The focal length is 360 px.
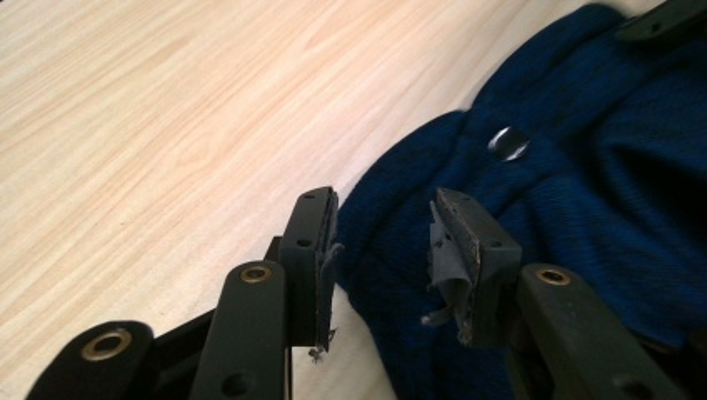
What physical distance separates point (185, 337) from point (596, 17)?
195mm

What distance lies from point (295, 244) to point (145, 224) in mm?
111

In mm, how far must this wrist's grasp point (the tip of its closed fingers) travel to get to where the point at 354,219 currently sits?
23

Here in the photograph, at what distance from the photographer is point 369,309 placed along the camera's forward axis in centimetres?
11.8

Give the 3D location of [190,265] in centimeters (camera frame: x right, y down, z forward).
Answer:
(-6.6, 2.7, 14.7)

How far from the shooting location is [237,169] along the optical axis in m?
0.16

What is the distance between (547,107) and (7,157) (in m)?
0.25

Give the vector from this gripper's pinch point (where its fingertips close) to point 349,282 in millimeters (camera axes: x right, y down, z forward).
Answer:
(-11, 21, 11)

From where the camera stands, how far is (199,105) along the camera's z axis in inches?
6.96

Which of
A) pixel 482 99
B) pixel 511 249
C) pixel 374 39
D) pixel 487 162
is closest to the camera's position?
pixel 511 249

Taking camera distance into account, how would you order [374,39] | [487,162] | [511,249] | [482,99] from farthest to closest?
[374,39]
[482,99]
[487,162]
[511,249]

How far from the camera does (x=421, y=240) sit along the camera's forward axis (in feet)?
0.40

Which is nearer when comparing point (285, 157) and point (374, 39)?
point (285, 157)

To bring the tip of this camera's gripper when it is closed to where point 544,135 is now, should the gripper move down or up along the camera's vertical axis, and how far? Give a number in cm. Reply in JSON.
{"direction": "up", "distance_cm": 3.2}

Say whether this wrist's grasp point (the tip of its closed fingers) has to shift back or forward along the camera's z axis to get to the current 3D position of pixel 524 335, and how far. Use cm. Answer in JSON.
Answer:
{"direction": "back", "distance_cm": 4.5}

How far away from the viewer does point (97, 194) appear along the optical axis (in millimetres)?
163

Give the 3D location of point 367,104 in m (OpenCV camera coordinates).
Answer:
(0.007, -0.045, 0.169)

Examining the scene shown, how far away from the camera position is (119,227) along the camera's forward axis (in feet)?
0.51

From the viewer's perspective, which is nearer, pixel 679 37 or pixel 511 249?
pixel 511 249

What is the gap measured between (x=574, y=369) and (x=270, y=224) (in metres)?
0.12

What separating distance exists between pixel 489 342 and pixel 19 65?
0.868 feet

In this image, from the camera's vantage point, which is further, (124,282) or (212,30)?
(212,30)

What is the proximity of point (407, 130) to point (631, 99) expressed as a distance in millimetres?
86

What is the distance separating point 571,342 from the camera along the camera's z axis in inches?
2.06

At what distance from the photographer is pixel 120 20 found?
204mm

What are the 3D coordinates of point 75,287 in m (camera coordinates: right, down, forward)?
(-0.114, 0.036, 0.147)

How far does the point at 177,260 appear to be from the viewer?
5.83 inches
